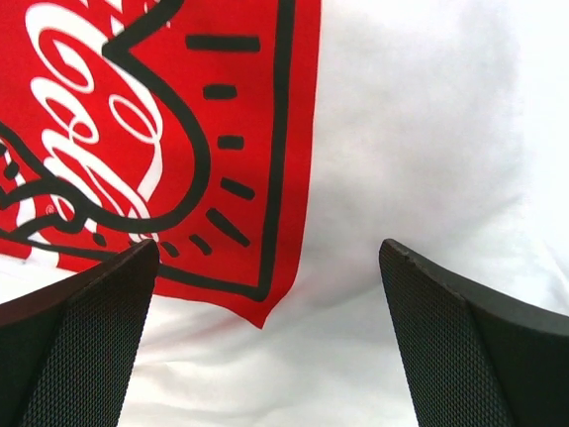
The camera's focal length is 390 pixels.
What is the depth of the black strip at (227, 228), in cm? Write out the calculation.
Real span ~ 2.6 cm
Edge pixels: (207, 210), (247, 246)
Span in the image = sqrt((247 - 207)**2 + (246 - 210)**2) = 54 px
Distance from the camera = focal length * real span / span in the image = 390 * 2.6 / 54 = 18.8 cm
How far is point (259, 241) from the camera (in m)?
0.186
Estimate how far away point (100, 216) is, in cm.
20.6
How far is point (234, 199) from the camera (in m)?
0.182
